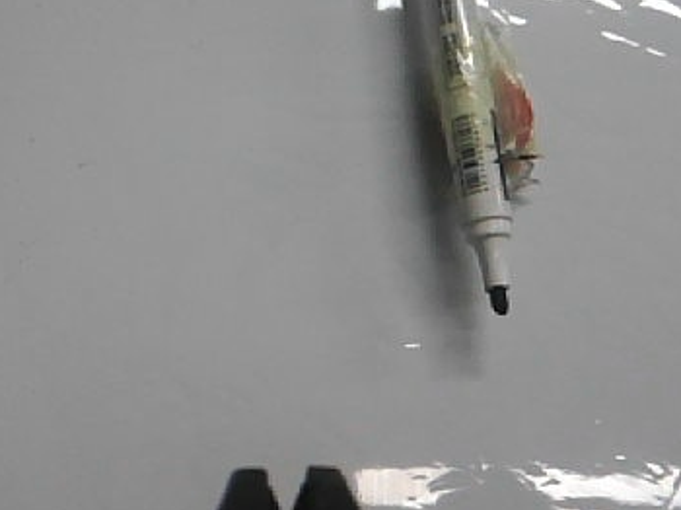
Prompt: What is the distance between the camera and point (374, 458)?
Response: Approximately 269 millimetres

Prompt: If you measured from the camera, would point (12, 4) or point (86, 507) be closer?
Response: Point (86, 507)

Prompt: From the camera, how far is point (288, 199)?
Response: Approximately 290 millimetres

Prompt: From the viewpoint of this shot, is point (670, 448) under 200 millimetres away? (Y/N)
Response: N

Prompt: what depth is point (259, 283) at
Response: Approximately 282 millimetres

